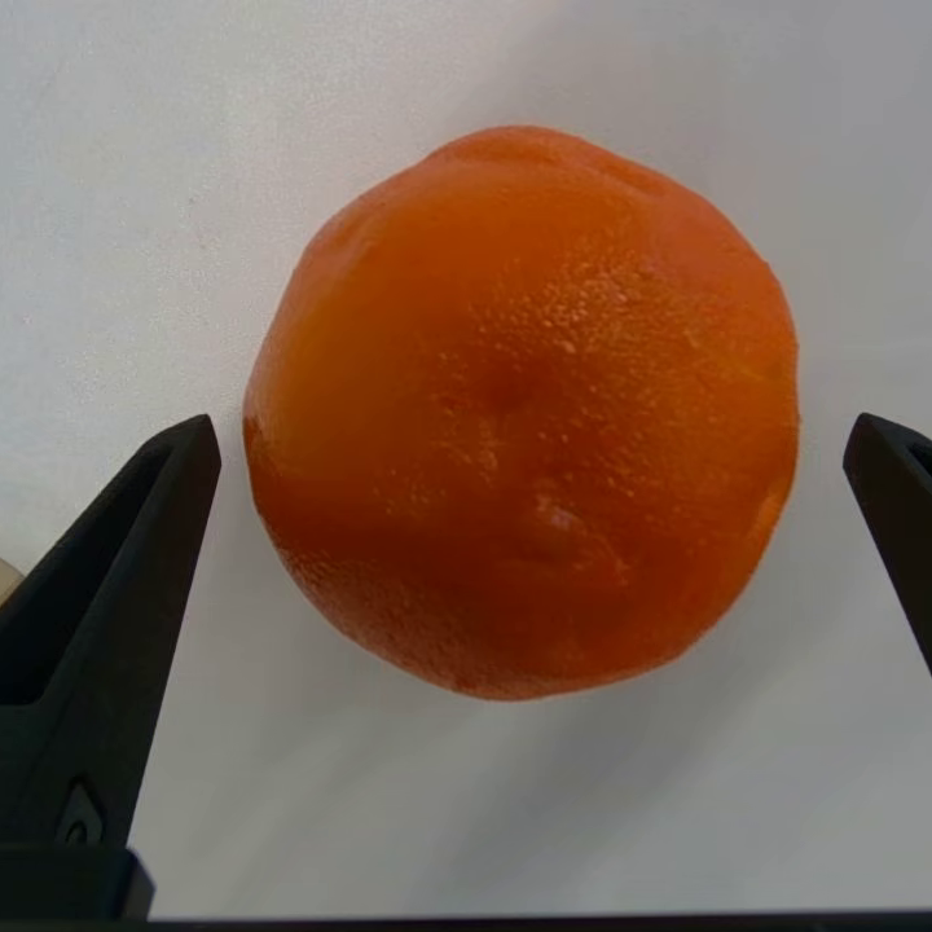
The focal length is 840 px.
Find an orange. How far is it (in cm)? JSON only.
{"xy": [523, 392], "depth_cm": 8.2}
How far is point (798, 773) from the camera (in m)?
0.190
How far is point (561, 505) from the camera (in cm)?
8.4
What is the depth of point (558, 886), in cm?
19.4
